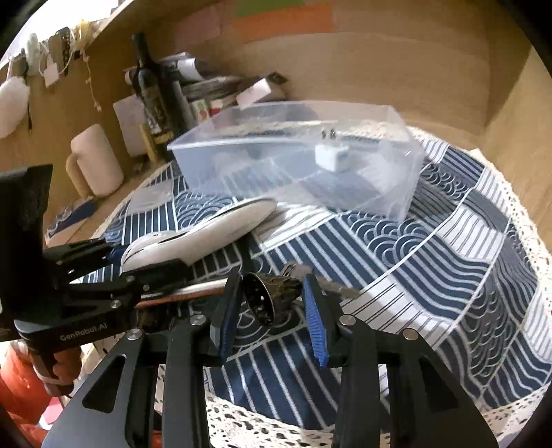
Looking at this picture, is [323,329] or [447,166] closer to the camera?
[323,329]

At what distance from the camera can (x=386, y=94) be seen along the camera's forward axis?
0.969ft

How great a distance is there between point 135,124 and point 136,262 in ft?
1.33

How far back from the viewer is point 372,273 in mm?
148

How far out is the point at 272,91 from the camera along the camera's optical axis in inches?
12.98

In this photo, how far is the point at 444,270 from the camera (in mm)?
131

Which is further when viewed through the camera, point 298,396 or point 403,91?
point 403,91

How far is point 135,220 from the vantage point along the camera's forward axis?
0.24 metres

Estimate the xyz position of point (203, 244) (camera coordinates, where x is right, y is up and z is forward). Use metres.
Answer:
(-0.054, -0.013, 0.165)

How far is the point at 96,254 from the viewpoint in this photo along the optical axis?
0.14m

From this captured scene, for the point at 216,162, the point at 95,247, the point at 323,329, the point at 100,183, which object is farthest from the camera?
the point at 100,183

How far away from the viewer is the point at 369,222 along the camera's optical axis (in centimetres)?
18.3

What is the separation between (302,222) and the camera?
0.644 ft

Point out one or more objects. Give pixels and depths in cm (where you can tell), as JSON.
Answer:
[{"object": "dark plug", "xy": [272, 298], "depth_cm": 10.8}, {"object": "clear bin", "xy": [297, 161]}]

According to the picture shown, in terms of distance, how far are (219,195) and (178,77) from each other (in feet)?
0.95

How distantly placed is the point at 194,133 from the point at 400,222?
0.26 metres

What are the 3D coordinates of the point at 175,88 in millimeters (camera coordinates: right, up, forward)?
(-181, 266, 308)

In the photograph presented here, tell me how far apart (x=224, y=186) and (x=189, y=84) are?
10.65 inches
